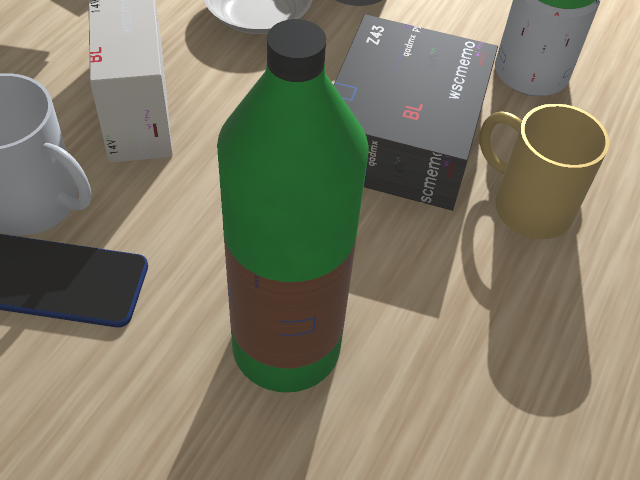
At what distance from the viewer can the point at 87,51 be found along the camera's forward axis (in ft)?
2.812

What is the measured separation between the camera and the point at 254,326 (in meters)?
0.568

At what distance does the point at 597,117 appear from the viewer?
2.742 ft

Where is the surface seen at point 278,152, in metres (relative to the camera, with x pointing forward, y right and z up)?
(0.437, -0.022, 0.047)

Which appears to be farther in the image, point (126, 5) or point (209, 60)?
point (209, 60)

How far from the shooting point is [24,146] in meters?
0.637

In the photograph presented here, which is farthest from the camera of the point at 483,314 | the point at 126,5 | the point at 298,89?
the point at 126,5

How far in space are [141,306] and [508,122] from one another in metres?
0.351

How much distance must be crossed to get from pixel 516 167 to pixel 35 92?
410 mm

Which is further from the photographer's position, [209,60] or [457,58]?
[209,60]

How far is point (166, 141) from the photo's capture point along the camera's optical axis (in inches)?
29.80

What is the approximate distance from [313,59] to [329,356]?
0.909ft

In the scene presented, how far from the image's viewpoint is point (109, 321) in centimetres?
65.7

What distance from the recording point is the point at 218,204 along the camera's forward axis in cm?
74.4

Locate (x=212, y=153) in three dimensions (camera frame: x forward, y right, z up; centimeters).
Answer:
(78.0, -10.3, 8.3)

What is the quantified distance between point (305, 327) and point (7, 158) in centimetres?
27.5

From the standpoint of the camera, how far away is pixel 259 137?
17.26 inches
